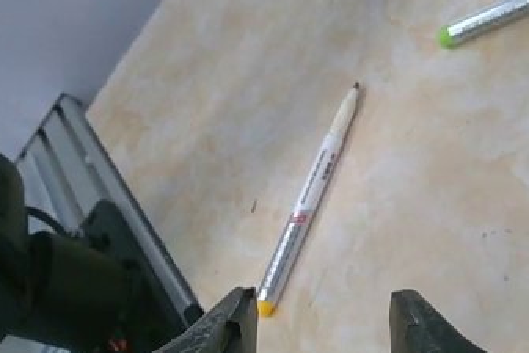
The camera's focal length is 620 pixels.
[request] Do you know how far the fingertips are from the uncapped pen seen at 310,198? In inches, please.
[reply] 6.8 in
